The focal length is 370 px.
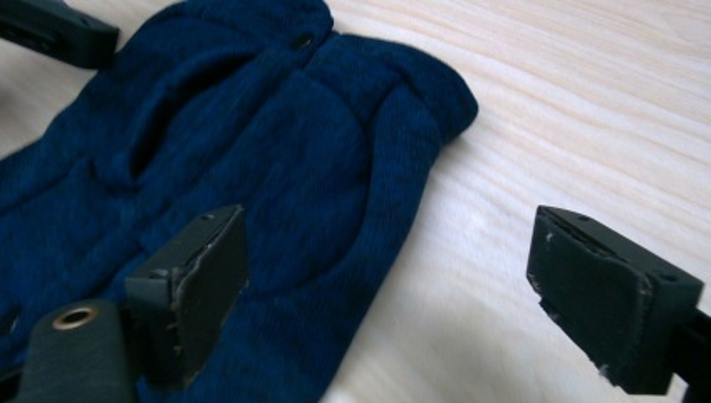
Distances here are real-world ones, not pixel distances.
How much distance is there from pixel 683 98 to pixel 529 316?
11.7cm

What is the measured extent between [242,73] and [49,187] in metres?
0.105

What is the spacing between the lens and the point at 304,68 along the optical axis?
158 millimetres

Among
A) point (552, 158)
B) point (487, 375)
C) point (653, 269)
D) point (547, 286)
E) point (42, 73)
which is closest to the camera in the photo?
point (653, 269)

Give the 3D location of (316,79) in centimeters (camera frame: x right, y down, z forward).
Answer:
(-1.6, -5.1, 15.2)

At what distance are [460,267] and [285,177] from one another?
0.246 ft

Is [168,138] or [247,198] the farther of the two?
[168,138]

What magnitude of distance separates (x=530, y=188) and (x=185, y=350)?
5.34 inches

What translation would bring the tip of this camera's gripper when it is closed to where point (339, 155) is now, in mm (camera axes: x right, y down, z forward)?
(-15, -24, 24)

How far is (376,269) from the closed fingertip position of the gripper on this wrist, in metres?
0.023

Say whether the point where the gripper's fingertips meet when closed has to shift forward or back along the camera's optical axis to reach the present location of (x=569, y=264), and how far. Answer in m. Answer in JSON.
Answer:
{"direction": "back", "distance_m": 0.035}

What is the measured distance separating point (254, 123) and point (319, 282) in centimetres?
6.9

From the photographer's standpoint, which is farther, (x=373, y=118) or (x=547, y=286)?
(x=373, y=118)

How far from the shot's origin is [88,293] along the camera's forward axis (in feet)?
0.438

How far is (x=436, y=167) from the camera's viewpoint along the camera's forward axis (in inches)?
6.29

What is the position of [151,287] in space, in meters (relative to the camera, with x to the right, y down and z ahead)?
(-0.034, 0.014, 0.060)

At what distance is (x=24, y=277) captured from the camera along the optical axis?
5.89 inches

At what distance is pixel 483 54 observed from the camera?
182 millimetres

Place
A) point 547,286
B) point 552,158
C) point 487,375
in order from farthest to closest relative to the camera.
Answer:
point 552,158
point 487,375
point 547,286

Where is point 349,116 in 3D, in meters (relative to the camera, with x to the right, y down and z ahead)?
(-0.002, -0.033, 0.141)

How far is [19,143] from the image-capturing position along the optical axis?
0.700ft

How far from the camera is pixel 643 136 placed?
14.9 cm

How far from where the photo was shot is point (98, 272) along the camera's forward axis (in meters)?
0.135

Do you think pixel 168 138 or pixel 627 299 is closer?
pixel 627 299

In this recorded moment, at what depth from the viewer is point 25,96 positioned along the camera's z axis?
9.09 inches

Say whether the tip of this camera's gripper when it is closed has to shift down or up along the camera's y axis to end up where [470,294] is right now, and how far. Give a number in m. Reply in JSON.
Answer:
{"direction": "down", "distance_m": 0.028}

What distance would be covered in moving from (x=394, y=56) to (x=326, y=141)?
0.155 ft
